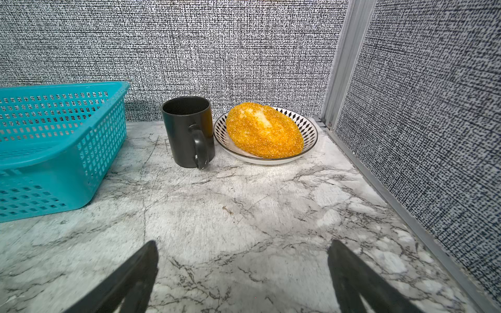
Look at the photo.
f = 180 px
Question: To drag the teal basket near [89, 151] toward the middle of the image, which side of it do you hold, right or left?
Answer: right

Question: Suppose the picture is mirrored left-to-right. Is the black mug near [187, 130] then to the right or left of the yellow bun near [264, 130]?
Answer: right

